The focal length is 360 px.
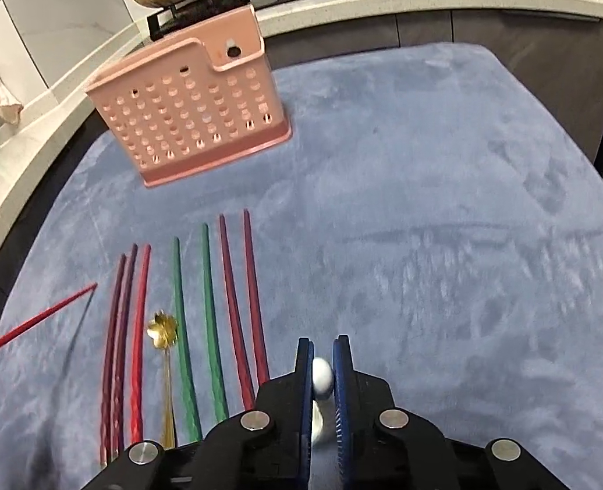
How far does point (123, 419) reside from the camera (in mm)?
226

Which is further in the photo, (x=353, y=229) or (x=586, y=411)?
(x=353, y=229)

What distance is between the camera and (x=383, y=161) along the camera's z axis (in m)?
0.323

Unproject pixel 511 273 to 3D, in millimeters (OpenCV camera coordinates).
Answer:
(145, 19, 219)

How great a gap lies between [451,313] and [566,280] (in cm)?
9.2

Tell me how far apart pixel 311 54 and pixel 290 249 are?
0.568 metres

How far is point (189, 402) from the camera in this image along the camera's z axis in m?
0.219

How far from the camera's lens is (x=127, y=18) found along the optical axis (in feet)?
3.358

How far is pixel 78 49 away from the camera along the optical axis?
780 millimetres

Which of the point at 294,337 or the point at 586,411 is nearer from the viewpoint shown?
the point at 586,411

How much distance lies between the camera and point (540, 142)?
0.291m

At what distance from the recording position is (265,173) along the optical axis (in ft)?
1.170

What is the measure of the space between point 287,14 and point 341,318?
62.6cm

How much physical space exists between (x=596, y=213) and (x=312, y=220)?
245 millimetres

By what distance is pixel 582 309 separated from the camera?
0.608ft

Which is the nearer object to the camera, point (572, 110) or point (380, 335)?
point (380, 335)

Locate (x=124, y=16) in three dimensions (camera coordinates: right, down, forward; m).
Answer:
(-0.655, -0.835, 1.002)

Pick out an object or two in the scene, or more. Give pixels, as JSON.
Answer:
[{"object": "white spoon", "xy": [322, 377]}]
